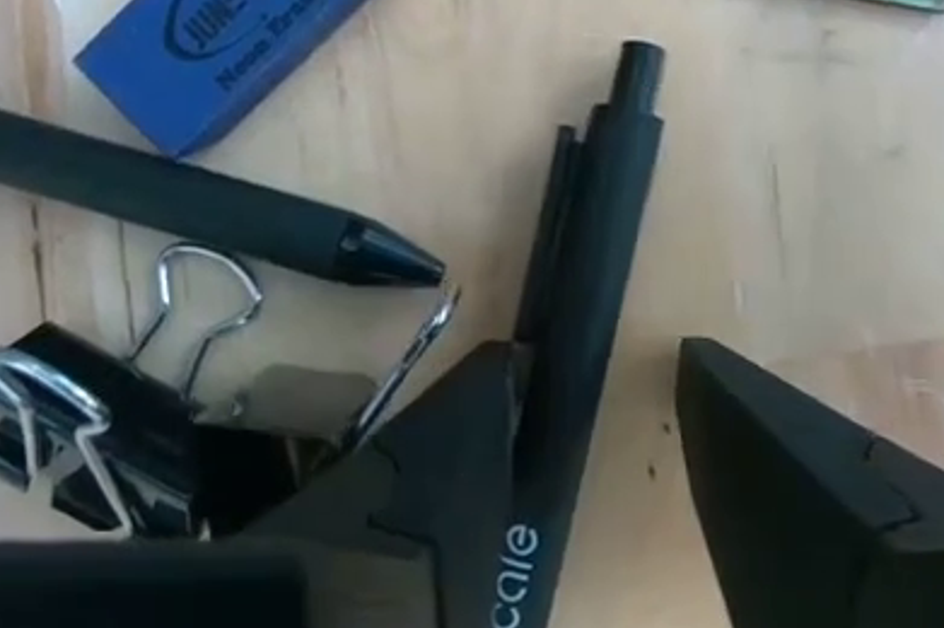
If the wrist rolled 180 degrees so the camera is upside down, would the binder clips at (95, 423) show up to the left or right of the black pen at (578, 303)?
Right
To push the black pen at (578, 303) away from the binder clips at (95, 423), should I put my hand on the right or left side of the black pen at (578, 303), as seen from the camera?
Left
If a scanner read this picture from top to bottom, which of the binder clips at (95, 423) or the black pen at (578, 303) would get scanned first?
The black pen
